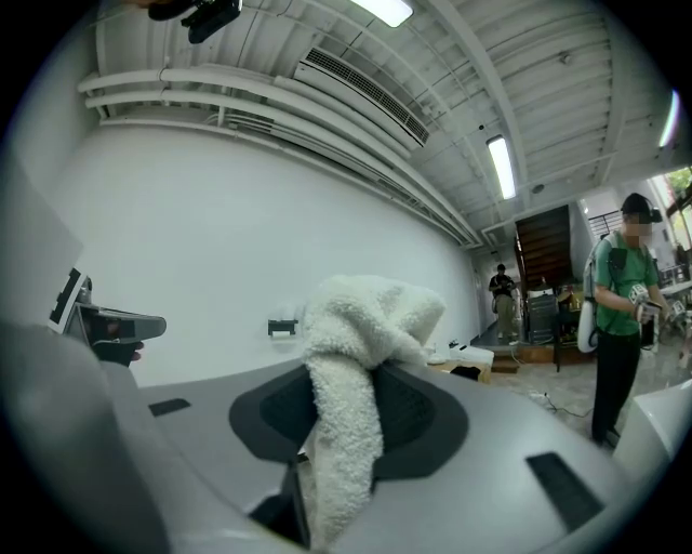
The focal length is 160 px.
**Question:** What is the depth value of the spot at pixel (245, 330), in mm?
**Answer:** Its depth is about 865 mm.

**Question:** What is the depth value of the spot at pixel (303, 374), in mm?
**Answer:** Its depth is about 77 mm.

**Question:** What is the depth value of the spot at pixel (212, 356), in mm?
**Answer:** Its depth is about 720 mm.

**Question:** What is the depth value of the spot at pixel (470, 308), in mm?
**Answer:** Its depth is about 3114 mm.

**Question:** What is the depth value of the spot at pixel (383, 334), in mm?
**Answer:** Its depth is about 89 mm.

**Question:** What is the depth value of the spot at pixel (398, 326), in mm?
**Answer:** Its depth is about 98 mm.

